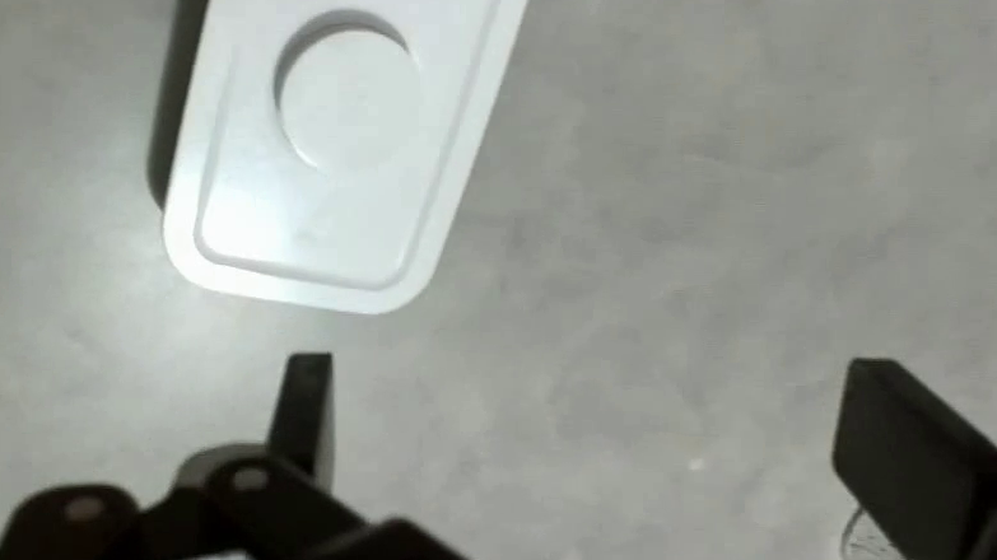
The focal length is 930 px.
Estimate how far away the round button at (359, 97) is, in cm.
34.9
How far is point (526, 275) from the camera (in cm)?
41.4
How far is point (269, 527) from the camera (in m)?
0.106
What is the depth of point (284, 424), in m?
0.130
